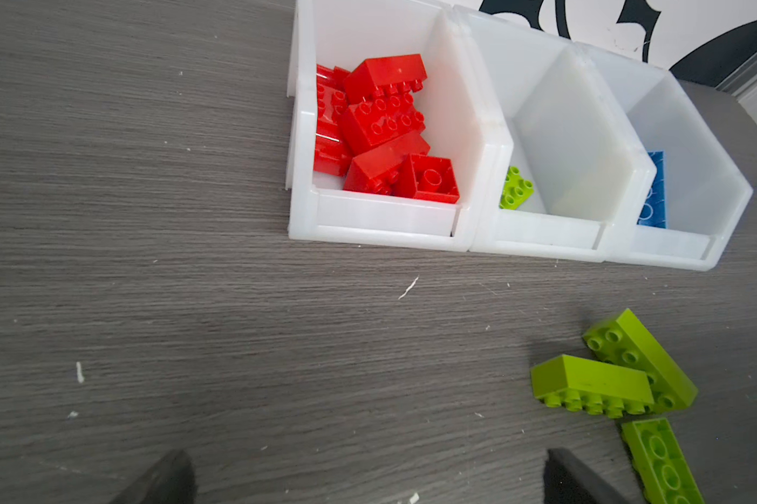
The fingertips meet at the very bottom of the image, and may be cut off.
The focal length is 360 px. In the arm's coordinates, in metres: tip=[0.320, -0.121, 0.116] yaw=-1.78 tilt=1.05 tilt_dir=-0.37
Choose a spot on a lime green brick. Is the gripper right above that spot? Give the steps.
Lime green brick: pixel (659, 461)
Going straight down, the gripper lands at: (303, 493)
Offset right in the image ≈ 0.228 m
Offset up in the image ≈ 0.017 m
Image right, in the arm's axes = (cos(yaw), sin(yaw)) = (cos(-1.78), sin(-1.78)) = (-0.208, -0.978)
Image up, in the arm's axes = (-sin(yaw), cos(yaw)) = (0.978, -0.208)
Move = offset right × image right + offset up × image up = 0.228 × (-0.208, -0.978) + 0.017 × (0.978, -0.208) = (-0.031, -0.227) m
Goal = tip + move = (0.320, -0.121) + (-0.031, -0.227) = (0.289, -0.348) m
Distance to move = √((-0.031)² + (-0.227)²) = 0.229 m
Lined up (within 0.02 m)? 0.229 ≥ 0.02, so no
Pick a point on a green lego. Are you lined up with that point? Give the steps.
Green lego: pixel (619, 340)
Going straight down, the gripper lands at: (303, 493)
Offset right in the image ≈ 0.204 m
Offset up in the image ≈ 0.084 m
Image right, in the arm's axes = (cos(yaw), sin(yaw)) = (cos(-1.78), sin(-1.78)) = (-0.208, -0.978)
Image up, in the arm's axes = (-sin(yaw), cos(yaw)) = (0.978, -0.208)
Move = offset right × image right + offset up × image up = 0.204 × (-0.208, -0.978) + 0.084 × (0.978, -0.208) = (0.040, -0.217) m
Goal = tip + move = (0.320, -0.121) + (0.040, -0.217) = (0.360, -0.338) m
Distance to move = √(0.040² + (-0.217)²) = 0.221 m
Lined up (within 0.02 m)? 0.221 ≥ 0.02, so no
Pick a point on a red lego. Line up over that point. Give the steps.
Red lego: pixel (424, 176)
Going straight down, the gripper lands at: (303, 493)
Offset right in the image ≈ 0.060 m
Offset up in the image ≈ 0.170 m
Image right, in the arm's axes = (cos(yaw), sin(yaw)) = (cos(-1.78), sin(-1.78)) = (-0.208, -0.978)
Image up, in the arm's axes = (-sin(yaw), cos(yaw)) = (0.978, -0.208)
Move = offset right × image right + offset up × image up = 0.060 × (-0.208, -0.978) + 0.170 × (0.978, -0.208) = (0.154, -0.094) m
Goal = tip + move = (0.320, -0.121) + (0.154, -0.094) = (0.474, -0.215) m
Distance to move = √(0.154² + (-0.094)²) = 0.180 m
Lined up to begin with (within 0.02 m)? 0.180 ≥ 0.02, so no
